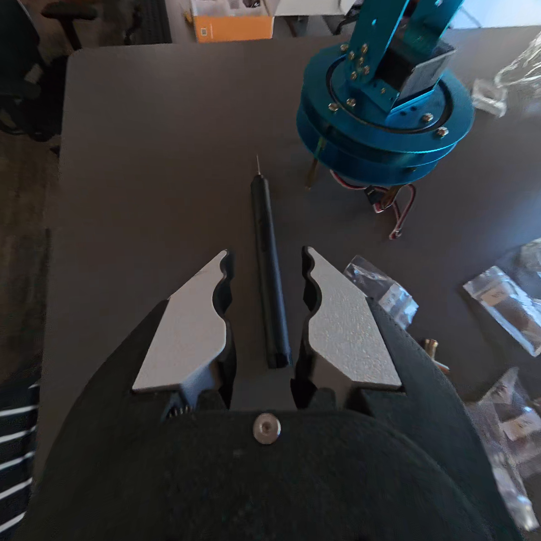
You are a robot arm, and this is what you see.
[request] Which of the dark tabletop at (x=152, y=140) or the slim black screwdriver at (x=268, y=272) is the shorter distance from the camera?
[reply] the slim black screwdriver
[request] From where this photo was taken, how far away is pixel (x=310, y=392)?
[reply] 153 mm
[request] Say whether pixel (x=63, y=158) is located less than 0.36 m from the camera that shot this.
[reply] yes
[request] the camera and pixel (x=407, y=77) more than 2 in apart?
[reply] yes
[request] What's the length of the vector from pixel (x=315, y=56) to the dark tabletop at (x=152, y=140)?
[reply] 163 mm
